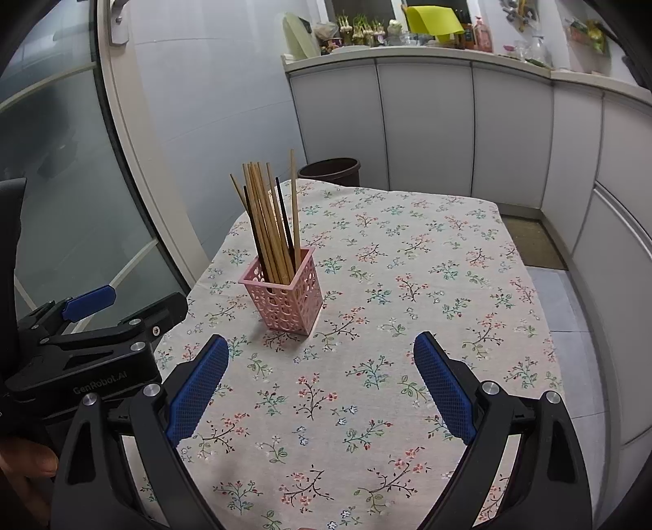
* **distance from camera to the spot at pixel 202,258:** 19.6 inches
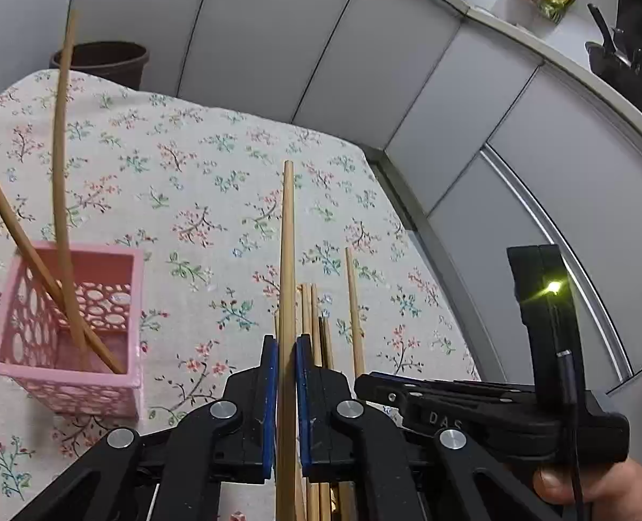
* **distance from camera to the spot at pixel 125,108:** 14.7 inches
